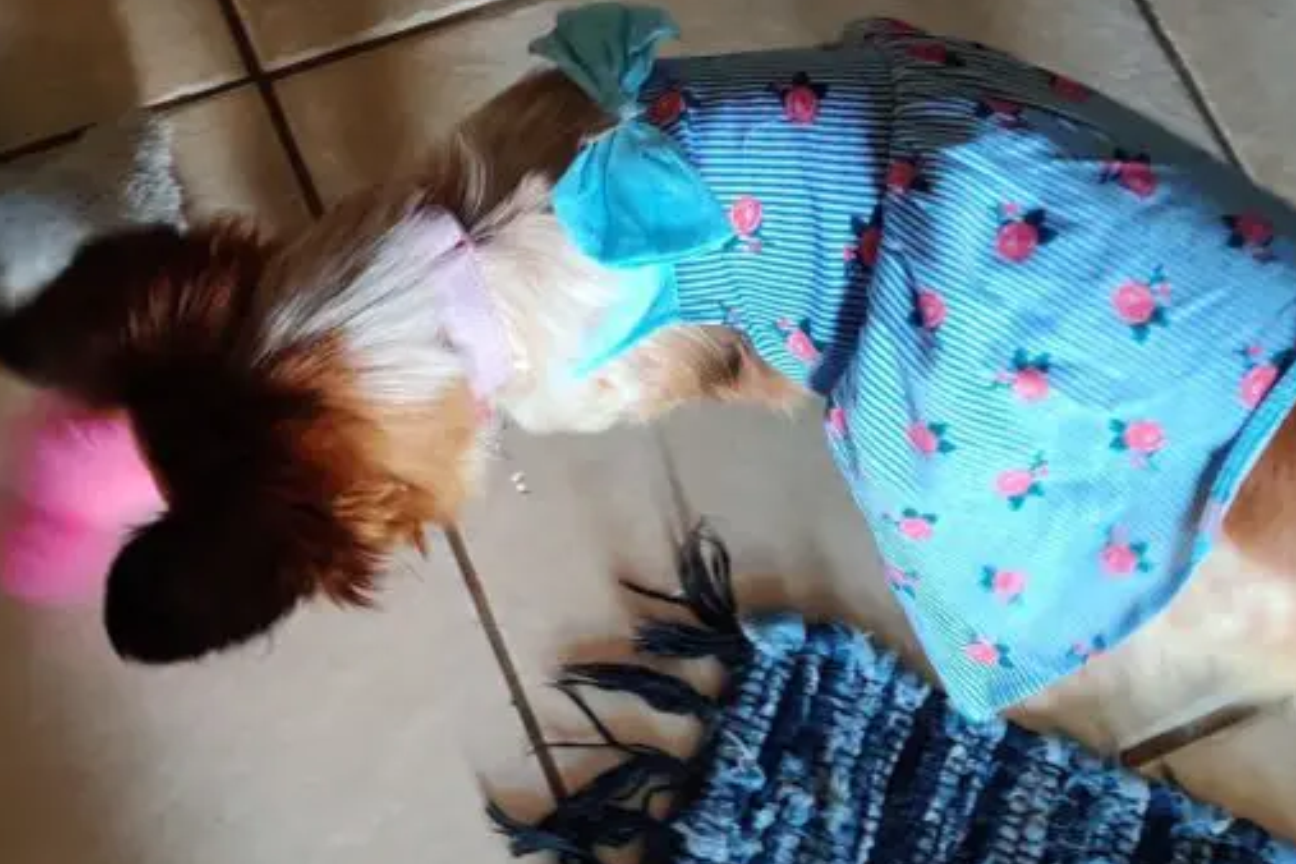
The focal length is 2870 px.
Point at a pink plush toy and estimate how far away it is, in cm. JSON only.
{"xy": [67, 502], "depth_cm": 109.7}
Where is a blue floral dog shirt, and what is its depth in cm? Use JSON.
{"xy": [964, 313], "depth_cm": 94.6}
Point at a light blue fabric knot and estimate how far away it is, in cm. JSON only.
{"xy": [630, 157], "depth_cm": 94.7}
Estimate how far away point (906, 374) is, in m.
0.96
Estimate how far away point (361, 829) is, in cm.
113.0
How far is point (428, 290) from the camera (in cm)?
94.8
